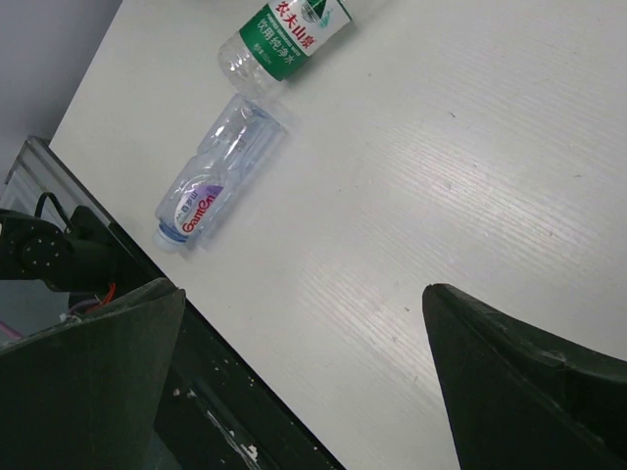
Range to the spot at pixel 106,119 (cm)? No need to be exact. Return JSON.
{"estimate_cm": 58}
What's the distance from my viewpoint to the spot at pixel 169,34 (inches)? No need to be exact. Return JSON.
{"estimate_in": 21}
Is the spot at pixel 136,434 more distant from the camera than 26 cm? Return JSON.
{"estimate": false}
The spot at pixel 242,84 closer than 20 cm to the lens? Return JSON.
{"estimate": false}
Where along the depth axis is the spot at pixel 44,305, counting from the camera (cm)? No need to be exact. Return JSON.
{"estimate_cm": 59}
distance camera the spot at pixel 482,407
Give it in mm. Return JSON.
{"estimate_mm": 100}
